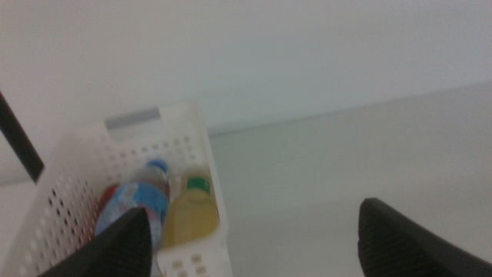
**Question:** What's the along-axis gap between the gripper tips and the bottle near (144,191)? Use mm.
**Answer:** Still 243mm.

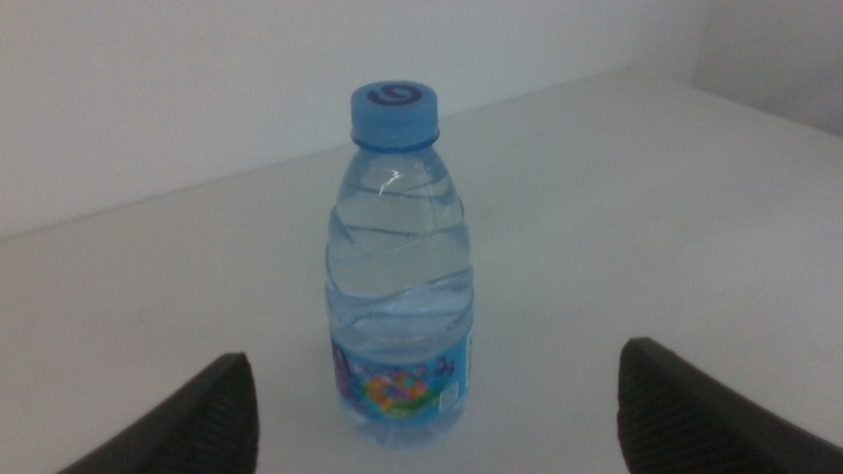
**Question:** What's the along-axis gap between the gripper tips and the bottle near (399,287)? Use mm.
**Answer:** Still 107mm.

